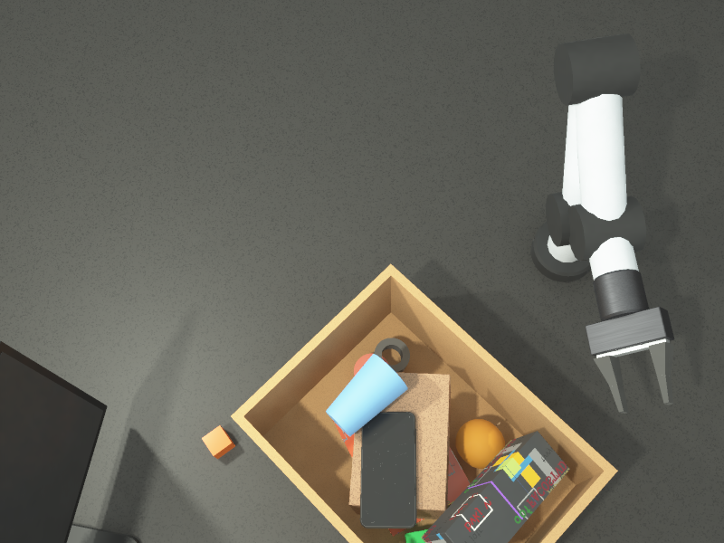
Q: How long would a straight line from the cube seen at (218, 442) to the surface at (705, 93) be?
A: About 1005 mm.
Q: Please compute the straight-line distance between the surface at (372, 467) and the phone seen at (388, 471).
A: Close to 22 mm.
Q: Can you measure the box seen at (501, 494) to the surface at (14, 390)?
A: roughly 584 mm
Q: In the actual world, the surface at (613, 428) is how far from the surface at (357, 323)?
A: Just about 415 mm.
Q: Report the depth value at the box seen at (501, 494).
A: Estimated at 1003 mm.
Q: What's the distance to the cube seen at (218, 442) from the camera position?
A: 1186 mm from the camera.
